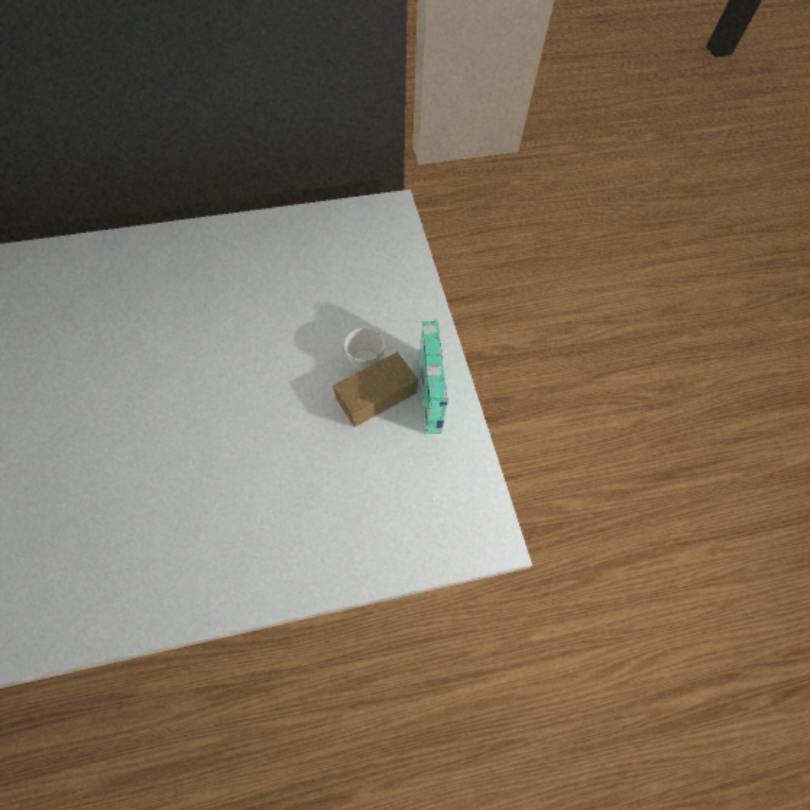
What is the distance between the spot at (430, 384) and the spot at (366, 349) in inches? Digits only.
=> 7.4
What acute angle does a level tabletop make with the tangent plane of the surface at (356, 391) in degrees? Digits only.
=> 0
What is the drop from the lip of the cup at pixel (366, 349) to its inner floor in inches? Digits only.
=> 1.9
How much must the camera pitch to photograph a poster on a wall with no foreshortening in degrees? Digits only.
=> 62
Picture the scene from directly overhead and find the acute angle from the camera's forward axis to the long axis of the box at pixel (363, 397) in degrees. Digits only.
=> 56
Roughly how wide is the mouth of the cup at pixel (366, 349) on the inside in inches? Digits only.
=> 2.4
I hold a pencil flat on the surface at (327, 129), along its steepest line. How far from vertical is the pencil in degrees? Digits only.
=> 0
